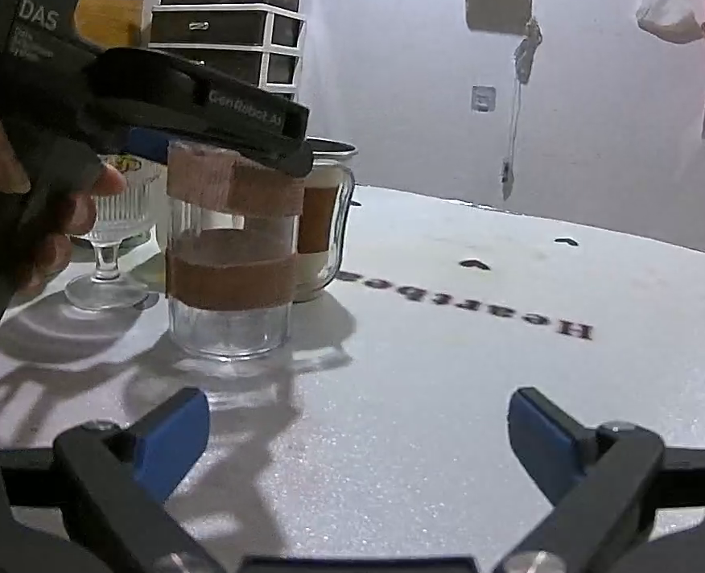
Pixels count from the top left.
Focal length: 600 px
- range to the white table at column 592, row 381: 33.0 cm.
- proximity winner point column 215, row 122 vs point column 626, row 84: Point column 215, row 122.
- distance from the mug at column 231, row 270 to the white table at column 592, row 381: 21.5 cm.
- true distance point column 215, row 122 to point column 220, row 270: 11.7 cm.
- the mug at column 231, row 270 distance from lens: 30.3 cm.
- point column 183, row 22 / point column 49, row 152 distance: 128.2 cm.
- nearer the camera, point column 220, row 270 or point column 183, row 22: Point column 220, row 270.
